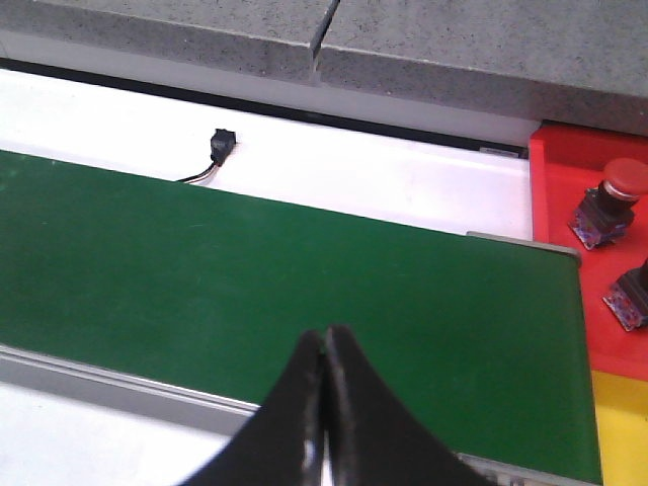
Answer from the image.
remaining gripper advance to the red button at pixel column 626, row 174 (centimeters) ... 28.0
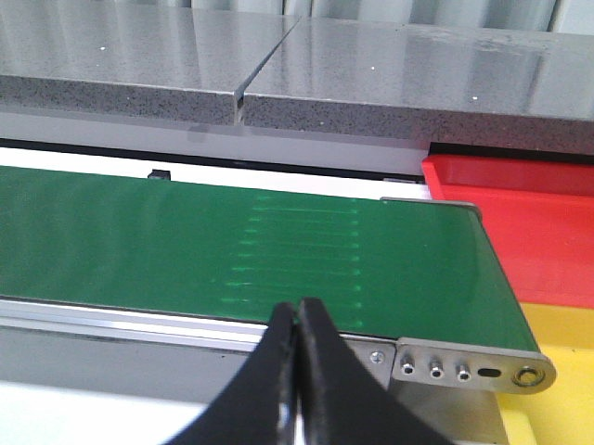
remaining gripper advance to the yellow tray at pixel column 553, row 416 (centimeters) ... 12.3
